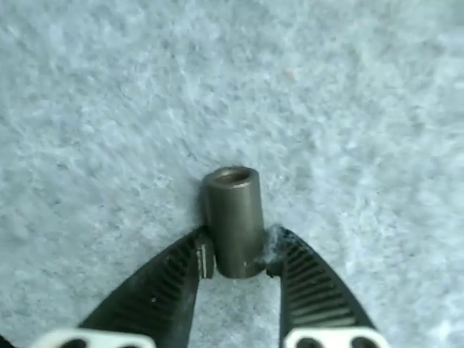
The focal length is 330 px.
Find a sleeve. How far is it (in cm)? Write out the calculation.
Position in the image: (233, 221)
Edge pixels: (227, 166), (239, 277)
Apparent span = √((239 − 227)² + (277 − 166)²) = 112 px
Physical span ≈ 3.8 cm
Depth = focal length × physical span ÷ apparent span = 330 × 3.8 ÷ 112 = 11.2 cm
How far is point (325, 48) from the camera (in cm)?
9.6
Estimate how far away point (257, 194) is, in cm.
10.4
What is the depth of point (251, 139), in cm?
10.6
